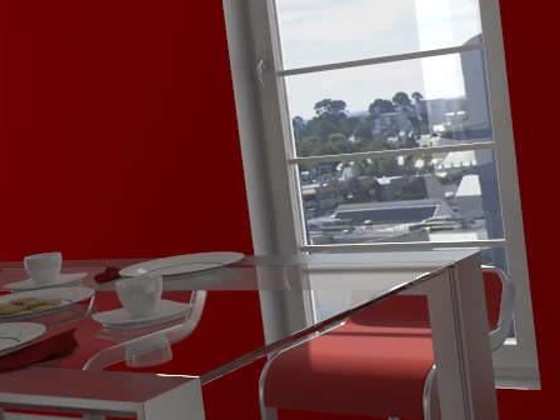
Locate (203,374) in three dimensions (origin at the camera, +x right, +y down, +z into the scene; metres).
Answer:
(-0.08, 0.17, 1.16)

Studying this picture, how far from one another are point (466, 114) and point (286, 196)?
2.44ft

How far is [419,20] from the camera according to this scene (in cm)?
352

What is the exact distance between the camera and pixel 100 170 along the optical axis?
4.22 metres

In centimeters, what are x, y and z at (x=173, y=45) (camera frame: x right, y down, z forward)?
(-38, -59, 394)

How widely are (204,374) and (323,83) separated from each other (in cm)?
268

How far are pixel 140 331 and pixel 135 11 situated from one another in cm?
275

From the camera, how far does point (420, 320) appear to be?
2.44 metres

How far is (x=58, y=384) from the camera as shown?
1.19 metres

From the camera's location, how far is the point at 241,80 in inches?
152

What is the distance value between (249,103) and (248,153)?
0.18 meters

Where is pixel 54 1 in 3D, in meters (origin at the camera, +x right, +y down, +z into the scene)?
(-0.86, -0.80, 4.23)

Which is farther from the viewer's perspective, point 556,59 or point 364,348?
point 556,59

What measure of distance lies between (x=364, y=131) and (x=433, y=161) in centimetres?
27

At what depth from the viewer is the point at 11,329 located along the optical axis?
4.89ft

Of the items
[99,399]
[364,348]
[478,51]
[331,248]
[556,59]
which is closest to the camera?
[99,399]

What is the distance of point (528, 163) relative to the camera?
327 cm

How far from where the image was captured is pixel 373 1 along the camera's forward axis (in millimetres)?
3605

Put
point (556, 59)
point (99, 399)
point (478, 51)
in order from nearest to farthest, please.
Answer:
point (99, 399)
point (556, 59)
point (478, 51)

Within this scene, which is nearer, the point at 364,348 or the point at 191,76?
the point at 364,348

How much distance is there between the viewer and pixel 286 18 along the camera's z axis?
3800 millimetres

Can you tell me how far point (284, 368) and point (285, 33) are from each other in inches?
70.4
